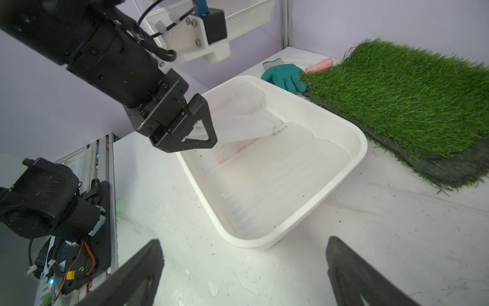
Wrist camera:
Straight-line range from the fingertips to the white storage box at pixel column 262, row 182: 21 cm.
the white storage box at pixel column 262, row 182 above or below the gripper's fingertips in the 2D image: Above.
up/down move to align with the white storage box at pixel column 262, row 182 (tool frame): 9 cm down.
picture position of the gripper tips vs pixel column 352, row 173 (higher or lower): Lower.
